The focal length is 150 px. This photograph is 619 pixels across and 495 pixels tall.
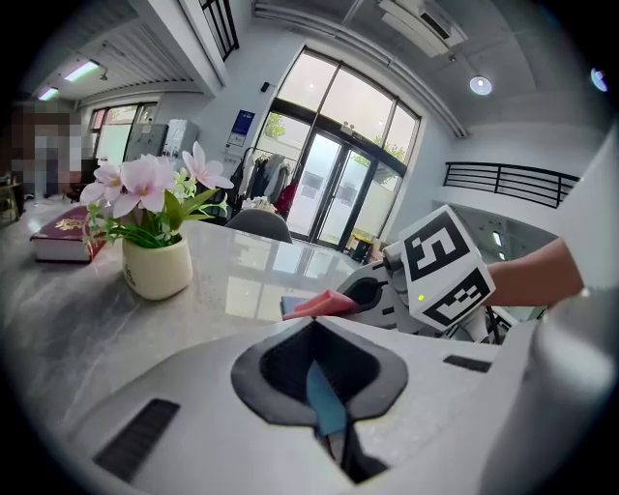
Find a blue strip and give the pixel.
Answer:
[325,407]

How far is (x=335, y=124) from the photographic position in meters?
2.617

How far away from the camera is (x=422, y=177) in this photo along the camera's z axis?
310.8 cm

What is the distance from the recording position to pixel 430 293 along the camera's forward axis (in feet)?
0.275

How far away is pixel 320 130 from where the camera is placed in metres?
2.638

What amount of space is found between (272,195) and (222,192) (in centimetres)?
93.8

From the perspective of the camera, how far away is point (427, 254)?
0.103m

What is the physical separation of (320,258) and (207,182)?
0.454 m

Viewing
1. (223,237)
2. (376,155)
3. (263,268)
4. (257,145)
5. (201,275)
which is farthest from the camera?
(376,155)

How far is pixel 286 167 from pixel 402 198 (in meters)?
2.847

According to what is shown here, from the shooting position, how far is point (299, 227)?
329.8cm

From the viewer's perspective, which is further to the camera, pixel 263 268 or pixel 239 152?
pixel 239 152

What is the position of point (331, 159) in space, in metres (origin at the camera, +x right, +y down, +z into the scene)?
(0.448, -1.914, 2.927)

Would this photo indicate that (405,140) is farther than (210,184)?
Yes

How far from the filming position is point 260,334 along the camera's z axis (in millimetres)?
72

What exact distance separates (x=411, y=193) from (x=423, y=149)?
1322 millimetres

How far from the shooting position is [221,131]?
2027mm

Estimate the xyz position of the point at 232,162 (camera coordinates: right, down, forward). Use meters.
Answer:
(-1.444, -1.535, 2.301)
